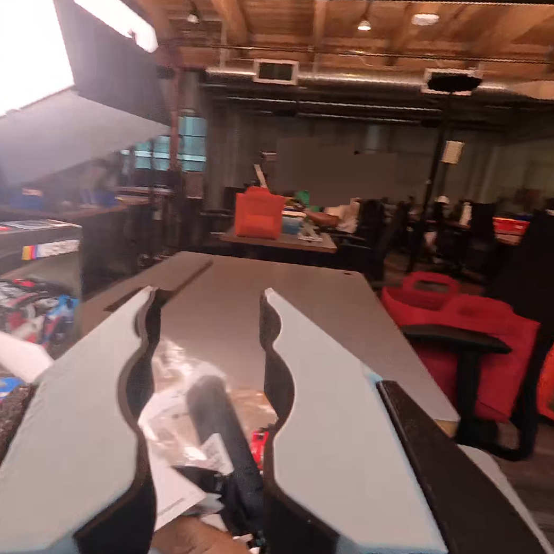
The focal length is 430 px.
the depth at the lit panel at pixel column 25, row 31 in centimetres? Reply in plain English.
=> It's roughly 30.2cm from the lens.
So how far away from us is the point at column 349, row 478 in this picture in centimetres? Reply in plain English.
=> Close to 7.1cm.
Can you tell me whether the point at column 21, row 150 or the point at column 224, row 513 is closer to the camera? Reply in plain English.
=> The closer one is the point at column 224, row 513.
